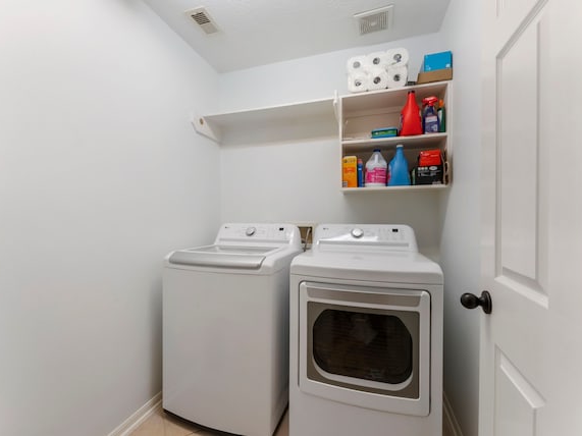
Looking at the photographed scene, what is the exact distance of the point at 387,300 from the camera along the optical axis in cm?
117

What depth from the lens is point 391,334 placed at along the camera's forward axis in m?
1.22

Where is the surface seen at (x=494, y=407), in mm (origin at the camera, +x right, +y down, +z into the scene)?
(554, 518, 740)

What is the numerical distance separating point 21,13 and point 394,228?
2.07 m

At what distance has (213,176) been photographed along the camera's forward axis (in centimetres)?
227

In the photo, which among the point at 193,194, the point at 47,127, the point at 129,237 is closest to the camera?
the point at 47,127

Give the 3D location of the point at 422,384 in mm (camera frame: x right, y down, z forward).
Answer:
(556, 708, 1144)

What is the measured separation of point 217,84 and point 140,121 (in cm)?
108

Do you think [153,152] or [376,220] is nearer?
[153,152]

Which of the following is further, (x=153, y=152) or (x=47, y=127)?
(x=153, y=152)

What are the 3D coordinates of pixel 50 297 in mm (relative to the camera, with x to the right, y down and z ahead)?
(-1017, 337, 1079)

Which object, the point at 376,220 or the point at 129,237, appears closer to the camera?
the point at 129,237

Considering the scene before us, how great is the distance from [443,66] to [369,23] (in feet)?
1.90

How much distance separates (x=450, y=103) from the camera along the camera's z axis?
1583 millimetres

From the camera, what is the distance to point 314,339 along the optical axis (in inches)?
51.7

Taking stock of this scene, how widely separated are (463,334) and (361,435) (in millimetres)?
700

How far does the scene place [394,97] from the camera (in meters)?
1.78

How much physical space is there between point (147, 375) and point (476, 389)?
5.66ft

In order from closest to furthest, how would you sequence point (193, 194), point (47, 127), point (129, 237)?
1. point (47, 127)
2. point (129, 237)
3. point (193, 194)

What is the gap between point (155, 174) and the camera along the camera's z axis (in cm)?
163

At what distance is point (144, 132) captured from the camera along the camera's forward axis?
5.09 feet

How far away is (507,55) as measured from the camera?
0.69 m

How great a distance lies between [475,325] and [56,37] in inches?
87.9
